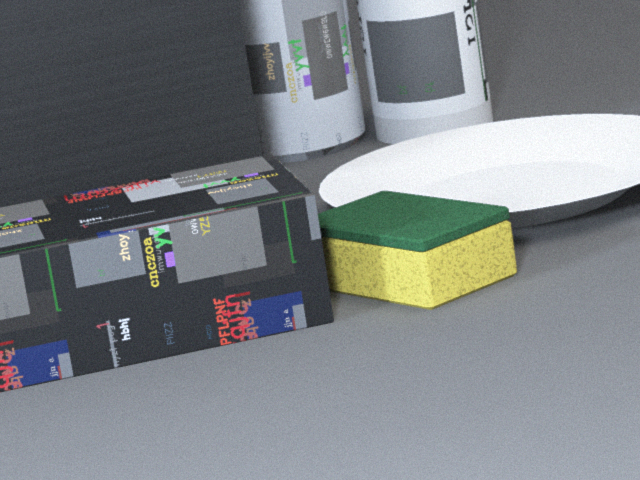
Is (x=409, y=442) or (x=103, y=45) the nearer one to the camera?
(x=409, y=442)

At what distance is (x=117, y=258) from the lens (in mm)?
1072

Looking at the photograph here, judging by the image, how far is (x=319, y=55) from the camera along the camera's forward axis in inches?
55.19

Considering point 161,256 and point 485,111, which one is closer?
point 161,256

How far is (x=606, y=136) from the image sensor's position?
1.31 m

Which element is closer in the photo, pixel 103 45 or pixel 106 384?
pixel 106 384

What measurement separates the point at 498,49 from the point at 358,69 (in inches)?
3.74

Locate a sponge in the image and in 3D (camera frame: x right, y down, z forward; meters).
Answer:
(416, 248), at (0.043, 0.004, 1.090)

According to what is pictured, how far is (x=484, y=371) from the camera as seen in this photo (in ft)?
3.29

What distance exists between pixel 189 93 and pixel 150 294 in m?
0.19

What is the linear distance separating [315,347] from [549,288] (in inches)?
4.44

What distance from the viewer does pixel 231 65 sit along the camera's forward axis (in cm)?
125.1

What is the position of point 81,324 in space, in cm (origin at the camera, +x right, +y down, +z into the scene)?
(-10.4, 3.7, 107.6)

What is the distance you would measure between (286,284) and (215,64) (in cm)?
19.4

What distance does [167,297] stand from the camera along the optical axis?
108.1 centimetres

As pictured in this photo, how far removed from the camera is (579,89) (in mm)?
1491

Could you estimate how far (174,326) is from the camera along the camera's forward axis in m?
1.08

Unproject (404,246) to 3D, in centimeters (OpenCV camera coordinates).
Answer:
(3.8, 0.3, 109.6)
